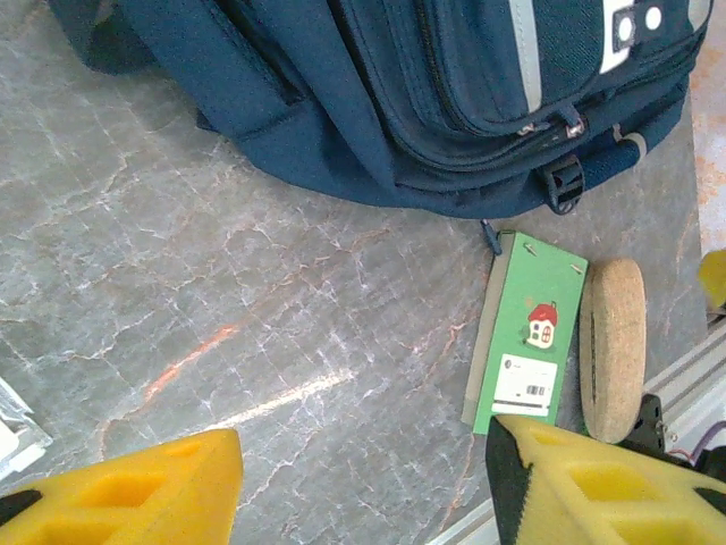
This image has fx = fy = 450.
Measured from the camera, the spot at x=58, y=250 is 0.19 m away.
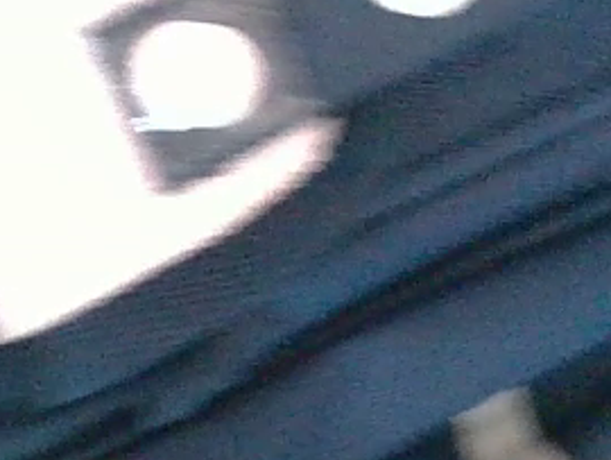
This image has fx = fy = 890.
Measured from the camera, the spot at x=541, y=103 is 0.13 m away.
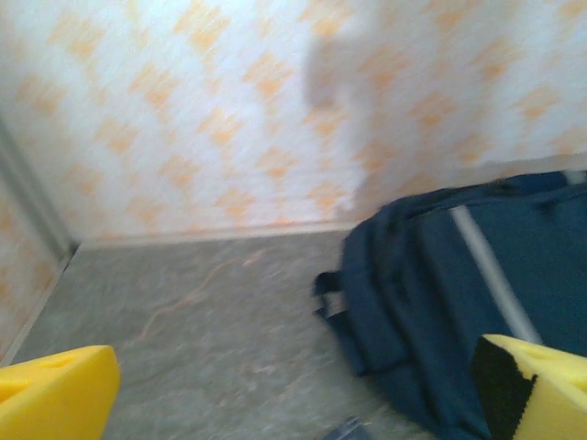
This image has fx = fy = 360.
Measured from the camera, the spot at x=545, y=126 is 0.50 m away.
